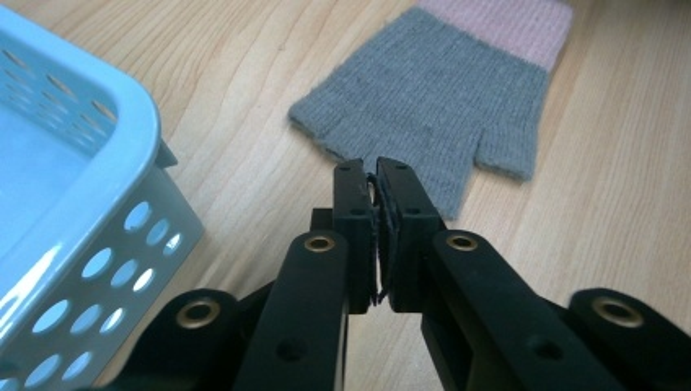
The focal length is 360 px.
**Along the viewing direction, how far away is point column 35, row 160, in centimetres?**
I'd estimate 15.3 cm.

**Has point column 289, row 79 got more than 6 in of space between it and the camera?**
yes

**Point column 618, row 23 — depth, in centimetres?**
It's roughly 22.7 cm from the lens.

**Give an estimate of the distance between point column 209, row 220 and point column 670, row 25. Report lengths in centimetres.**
They're about 30.7 cm apart.

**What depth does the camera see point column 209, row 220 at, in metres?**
The depth is 0.152 m.

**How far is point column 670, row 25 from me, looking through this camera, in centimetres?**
Maybe 23.0 cm.

